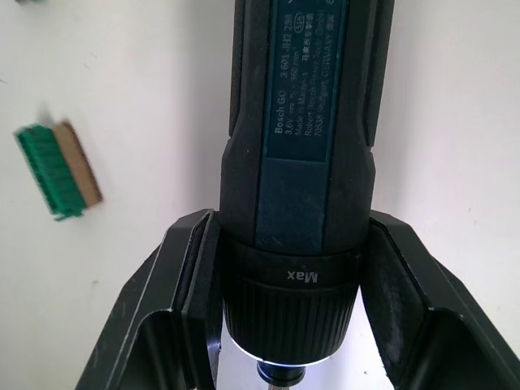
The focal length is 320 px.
Q1. Teleop here, how wide is the green connector block so I can set the jaws (mm)? Leave out the unit.
A1. 16

Q2. The length of the green connector block is what (mm)? Leave out the unit.
A2. 49

Q3. Nearer to camera: the electric screwdriver near (309,57), or the green connector block?
A3. electric screwdriver

